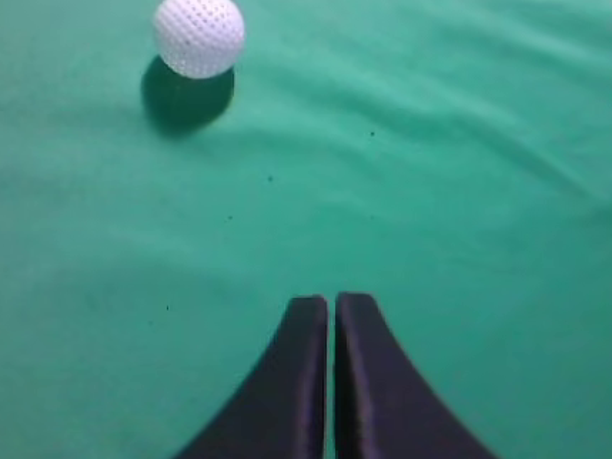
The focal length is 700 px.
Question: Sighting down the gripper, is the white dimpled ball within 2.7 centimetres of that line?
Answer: nope

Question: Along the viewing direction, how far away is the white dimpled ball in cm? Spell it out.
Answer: twenty-nine centimetres

